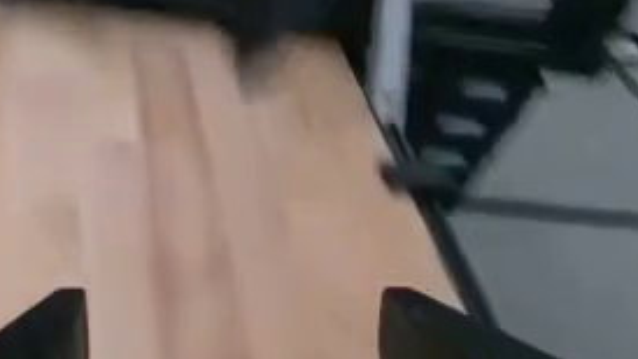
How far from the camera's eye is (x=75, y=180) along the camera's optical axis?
46.1cm

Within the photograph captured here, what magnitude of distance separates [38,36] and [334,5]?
0.266 metres

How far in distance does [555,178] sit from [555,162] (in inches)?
3.38

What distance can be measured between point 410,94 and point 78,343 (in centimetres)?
67.6

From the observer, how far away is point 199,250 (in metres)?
0.455

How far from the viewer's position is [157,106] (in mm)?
546

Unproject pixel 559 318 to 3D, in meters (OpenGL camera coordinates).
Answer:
(0.533, -0.317, -1.840)

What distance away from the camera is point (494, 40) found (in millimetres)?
761

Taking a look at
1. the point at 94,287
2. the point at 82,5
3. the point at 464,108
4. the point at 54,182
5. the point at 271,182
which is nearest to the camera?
the point at 94,287

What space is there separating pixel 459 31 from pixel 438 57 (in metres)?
0.040

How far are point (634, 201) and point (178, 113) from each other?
6.733 ft

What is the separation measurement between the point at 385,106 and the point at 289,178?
13.6 cm

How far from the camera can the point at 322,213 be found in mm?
522

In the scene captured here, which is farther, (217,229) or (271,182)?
(271,182)

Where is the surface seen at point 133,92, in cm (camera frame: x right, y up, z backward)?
(-13.9, 6.6, -55.1)

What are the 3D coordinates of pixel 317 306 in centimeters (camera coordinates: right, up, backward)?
(-0.3, -7.6, -45.8)

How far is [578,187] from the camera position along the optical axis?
7.547ft

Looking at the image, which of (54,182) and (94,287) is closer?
(94,287)

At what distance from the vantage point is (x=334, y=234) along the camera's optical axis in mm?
510

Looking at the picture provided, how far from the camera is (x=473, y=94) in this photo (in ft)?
2.536

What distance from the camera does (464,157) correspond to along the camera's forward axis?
825 millimetres

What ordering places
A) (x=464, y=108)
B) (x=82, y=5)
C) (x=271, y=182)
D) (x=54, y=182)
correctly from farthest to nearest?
(x=464, y=108), (x=82, y=5), (x=271, y=182), (x=54, y=182)

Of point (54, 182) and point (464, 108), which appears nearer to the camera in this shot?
point (54, 182)
